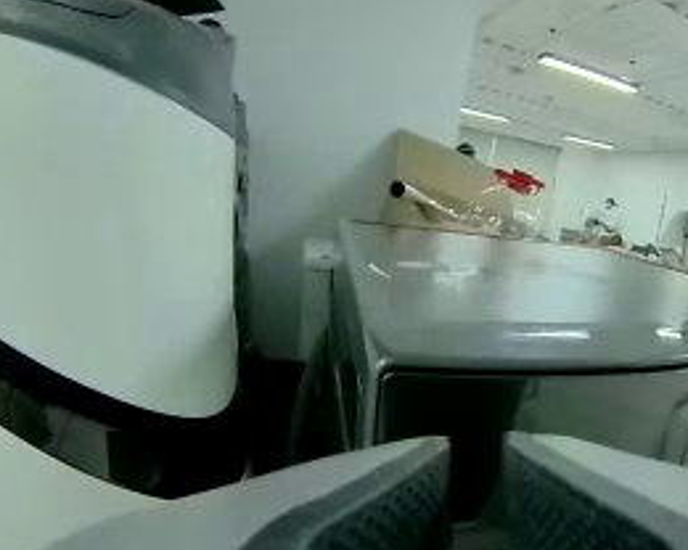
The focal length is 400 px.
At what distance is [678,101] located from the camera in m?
3.255

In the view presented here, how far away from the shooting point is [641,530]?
5.1 centimetres

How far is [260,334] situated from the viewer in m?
1.673

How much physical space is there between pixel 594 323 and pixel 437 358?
5.46 inches

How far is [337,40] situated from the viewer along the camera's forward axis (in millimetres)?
1395

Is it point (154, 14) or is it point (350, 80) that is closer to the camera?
point (154, 14)

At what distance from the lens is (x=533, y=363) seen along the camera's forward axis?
18.4 cm

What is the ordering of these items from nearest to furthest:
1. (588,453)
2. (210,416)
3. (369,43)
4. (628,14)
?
(588,453) < (210,416) < (369,43) < (628,14)

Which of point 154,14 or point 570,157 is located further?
point 570,157

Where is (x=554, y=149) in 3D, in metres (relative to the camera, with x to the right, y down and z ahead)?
(2.927, -1.830, 4.980)

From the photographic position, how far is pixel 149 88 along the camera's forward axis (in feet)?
0.979

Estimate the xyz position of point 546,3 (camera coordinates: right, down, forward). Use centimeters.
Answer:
(141.0, -209.9, 237.7)

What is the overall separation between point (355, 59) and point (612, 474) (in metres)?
1.614

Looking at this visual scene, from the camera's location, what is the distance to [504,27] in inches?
119.24

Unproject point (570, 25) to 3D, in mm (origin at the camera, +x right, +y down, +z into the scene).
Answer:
(1750, -2116, 2578)

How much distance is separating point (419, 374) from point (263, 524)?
0.123m

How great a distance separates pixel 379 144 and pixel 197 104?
4.256ft

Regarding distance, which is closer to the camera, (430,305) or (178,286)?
(430,305)

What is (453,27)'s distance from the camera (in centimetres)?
147.6

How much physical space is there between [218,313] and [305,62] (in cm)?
126.4

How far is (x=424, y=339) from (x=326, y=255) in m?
0.956

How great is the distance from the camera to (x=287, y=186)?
1.522 metres

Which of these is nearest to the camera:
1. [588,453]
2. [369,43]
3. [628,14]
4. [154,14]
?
[588,453]
